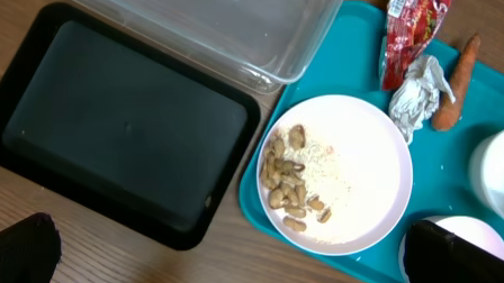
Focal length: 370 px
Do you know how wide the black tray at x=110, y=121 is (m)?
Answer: 0.197 m
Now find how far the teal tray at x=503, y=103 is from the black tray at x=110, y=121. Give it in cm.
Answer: 49.6 cm
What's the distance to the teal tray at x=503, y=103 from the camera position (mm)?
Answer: 469 mm
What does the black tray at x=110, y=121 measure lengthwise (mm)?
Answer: 282 mm
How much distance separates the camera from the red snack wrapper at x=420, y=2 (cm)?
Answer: 42.6 cm
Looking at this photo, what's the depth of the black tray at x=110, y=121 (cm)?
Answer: 42.9 cm
